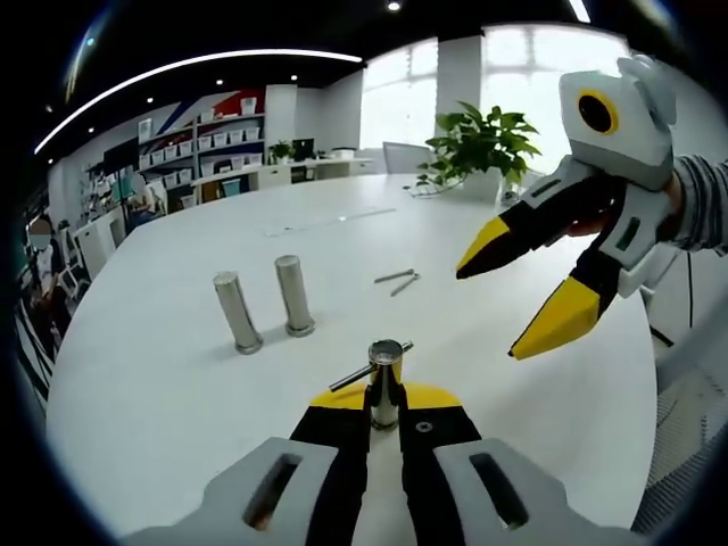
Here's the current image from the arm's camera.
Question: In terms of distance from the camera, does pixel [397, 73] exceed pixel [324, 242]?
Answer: Yes

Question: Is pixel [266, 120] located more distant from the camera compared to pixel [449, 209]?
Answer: Yes

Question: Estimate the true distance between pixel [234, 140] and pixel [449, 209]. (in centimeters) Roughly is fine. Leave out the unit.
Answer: 494

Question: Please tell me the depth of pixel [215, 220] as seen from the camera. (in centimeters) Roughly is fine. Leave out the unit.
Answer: 50

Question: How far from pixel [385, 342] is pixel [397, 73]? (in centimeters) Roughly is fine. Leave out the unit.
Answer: 423

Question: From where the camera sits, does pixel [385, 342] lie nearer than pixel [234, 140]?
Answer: Yes

